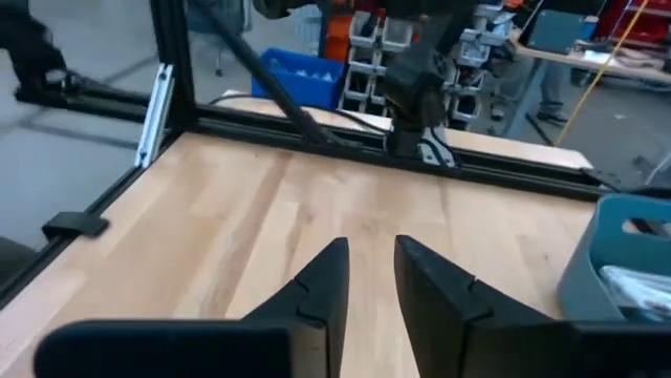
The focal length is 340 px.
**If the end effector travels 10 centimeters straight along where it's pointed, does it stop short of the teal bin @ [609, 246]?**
Yep

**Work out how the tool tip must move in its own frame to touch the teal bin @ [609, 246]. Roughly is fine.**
Right: 0.29 meters, down: 0.13 meters and forward: 0.22 meters

